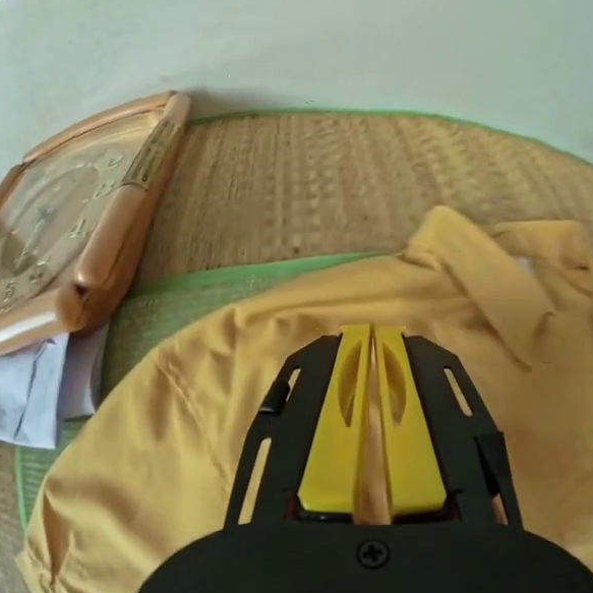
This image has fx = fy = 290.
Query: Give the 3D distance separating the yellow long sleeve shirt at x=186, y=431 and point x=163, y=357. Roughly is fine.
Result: 6 cm
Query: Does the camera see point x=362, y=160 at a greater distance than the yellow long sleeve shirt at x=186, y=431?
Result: Yes
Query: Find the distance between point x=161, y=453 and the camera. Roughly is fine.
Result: 18 cm
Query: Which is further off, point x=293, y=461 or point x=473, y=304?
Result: Point x=473, y=304
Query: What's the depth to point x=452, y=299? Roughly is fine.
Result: 20 cm
